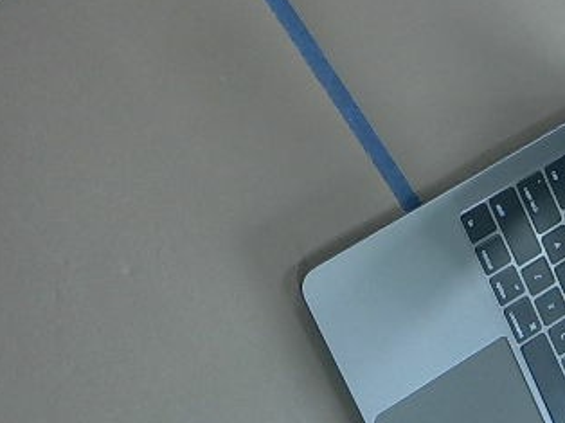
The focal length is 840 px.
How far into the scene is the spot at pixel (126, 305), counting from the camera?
40.3 cm

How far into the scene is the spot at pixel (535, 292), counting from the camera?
45.7 cm

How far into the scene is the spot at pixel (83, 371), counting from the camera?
40.1 cm

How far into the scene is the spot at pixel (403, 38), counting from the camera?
42.6 cm

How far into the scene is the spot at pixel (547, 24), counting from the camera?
44.7 cm

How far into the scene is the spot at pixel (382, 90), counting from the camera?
42.6 cm

